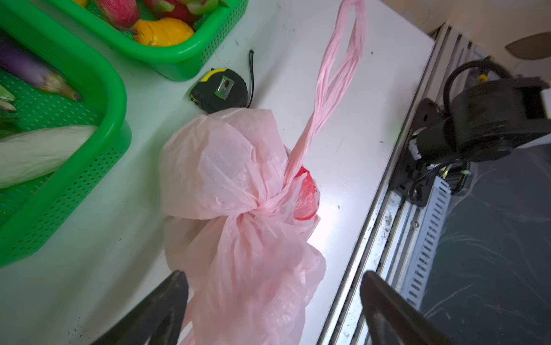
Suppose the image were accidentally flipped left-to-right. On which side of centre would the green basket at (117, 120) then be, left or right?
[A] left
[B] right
[B]
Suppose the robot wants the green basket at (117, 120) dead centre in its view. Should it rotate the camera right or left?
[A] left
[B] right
[A]
